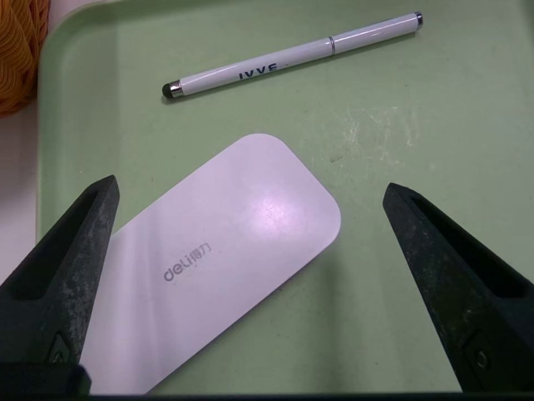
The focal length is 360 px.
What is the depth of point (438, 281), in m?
0.09
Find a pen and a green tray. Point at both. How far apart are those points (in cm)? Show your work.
Pen: at (406, 24), depth ≈ 18.1 cm
Green tray: at (438, 112), depth ≈ 17.7 cm
Gap across the image ≈ 4.8 cm
Depth gap = 18.1 − 17.7 = 0.4 cm
Straight-line distance = √(gap across the image² + depth gap²) = √(4.8² + 0.4²) = 4.8 cm
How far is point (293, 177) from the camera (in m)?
0.15
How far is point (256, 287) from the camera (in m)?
0.14
